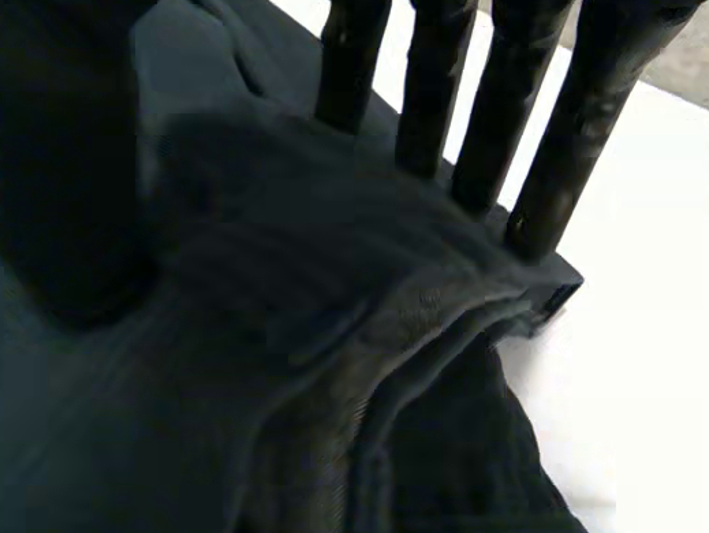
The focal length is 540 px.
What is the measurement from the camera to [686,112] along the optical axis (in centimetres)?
46.2

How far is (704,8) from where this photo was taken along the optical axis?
0.479 m

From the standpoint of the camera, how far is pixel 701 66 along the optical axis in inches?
19.51

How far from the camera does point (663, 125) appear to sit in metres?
0.418

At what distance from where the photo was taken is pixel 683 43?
1.628 feet
